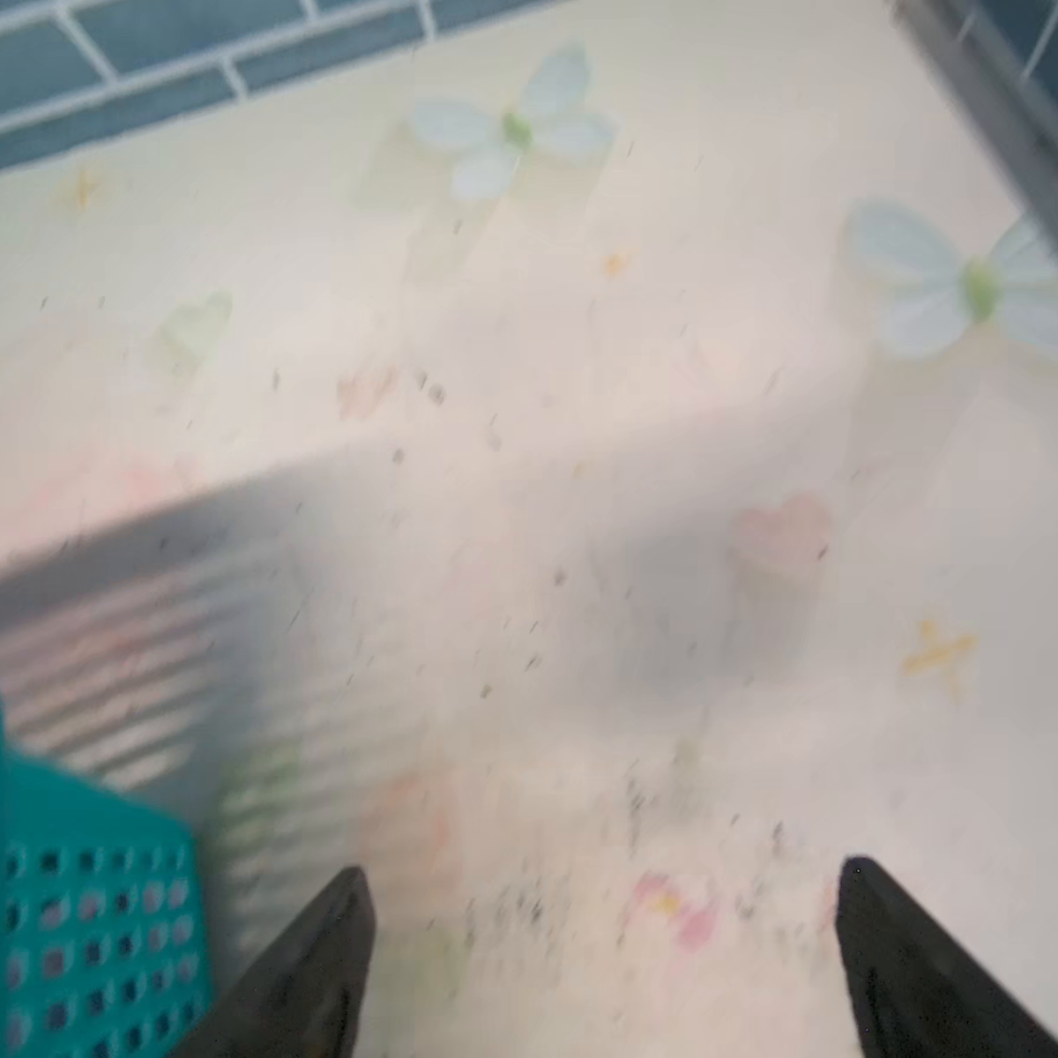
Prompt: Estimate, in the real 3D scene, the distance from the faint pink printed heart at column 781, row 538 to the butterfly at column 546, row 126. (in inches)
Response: 10.1

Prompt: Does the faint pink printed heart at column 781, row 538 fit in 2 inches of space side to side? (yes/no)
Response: Yes

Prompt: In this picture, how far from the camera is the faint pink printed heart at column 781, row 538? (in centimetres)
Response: 23.8

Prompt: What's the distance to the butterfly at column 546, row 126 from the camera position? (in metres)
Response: 0.333

